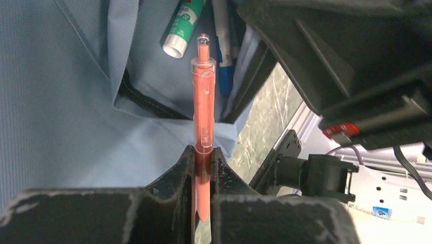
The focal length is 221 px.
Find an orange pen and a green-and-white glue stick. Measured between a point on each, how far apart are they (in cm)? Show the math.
Orange pen: at (203, 97), depth ≈ 10.4 cm
Green-and-white glue stick: at (182, 27), depth ≈ 18.7 cm
Gap in the image plane ≈ 7.3 cm
Depth gap = 18.7 − 10.4 = 8.3 cm
Total distance = √(gap in the image plane² + depth gap²) = √(7.3² + 8.3²) = 11.1 cm
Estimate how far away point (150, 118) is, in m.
0.195
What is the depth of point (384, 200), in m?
0.327
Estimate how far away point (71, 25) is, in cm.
12.9
